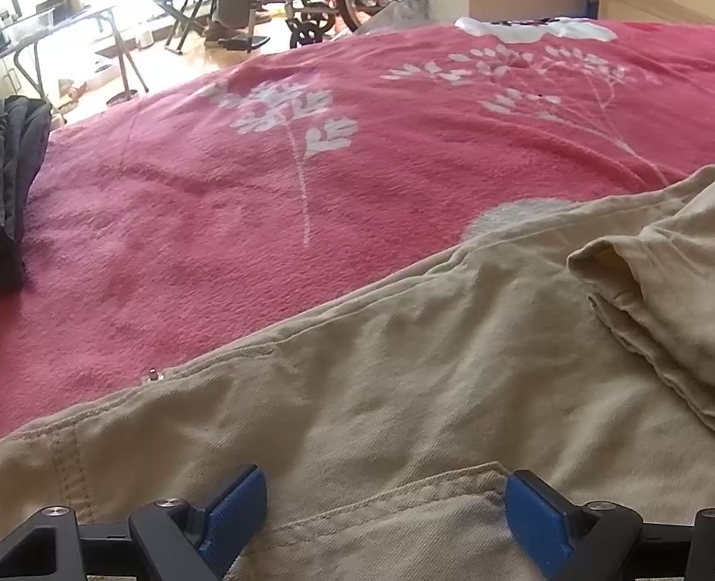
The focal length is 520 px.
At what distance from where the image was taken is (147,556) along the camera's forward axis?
0.072 m

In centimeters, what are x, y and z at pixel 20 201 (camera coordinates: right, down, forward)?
(-20.8, -6.2, 27.4)

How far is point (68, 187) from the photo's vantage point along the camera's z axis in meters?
0.331

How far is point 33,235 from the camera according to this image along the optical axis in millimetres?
294

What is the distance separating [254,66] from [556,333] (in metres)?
0.356

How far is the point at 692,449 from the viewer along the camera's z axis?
140mm

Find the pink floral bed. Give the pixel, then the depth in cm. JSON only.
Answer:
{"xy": [258, 191], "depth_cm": 29.1}

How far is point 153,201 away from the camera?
297 mm

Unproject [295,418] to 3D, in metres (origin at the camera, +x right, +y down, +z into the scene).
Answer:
(-0.020, 0.040, 0.164)

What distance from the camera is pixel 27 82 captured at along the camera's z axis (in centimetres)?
155.6

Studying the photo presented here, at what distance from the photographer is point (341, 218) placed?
0.263 metres

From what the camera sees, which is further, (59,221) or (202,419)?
(59,221)

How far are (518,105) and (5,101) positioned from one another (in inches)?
15.54

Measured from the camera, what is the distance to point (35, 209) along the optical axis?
317mm

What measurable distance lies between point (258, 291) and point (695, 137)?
31.9 centimetres

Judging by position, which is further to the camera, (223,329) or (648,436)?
(223,329)

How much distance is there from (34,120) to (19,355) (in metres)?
0.201

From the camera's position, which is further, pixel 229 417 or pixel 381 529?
pixel 229 417
